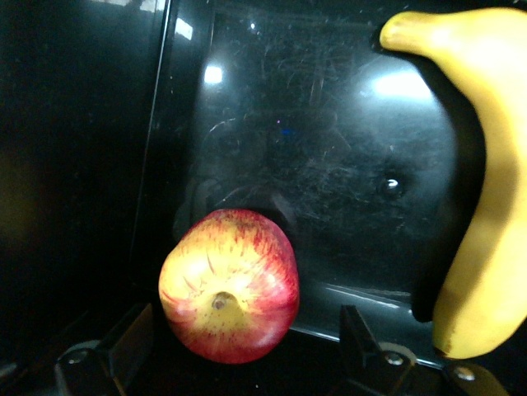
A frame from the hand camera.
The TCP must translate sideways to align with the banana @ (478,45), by 4.2 inches to the right.
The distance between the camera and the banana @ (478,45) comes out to 5.6 inches.
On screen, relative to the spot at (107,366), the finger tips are higher.
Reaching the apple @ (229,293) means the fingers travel 0.2 inches to the left, 0.9 inches up and 0.8 inches back.
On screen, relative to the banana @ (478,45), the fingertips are lower.
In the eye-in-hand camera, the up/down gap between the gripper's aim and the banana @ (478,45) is 5.3 inches up.
